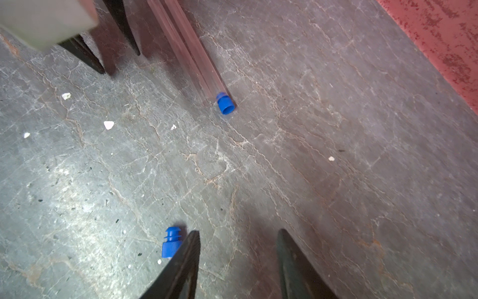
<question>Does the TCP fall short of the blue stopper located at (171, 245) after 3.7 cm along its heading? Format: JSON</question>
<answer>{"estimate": false}</answer>
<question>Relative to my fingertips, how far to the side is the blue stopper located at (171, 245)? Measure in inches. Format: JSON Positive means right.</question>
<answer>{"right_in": -2.1}</answer>
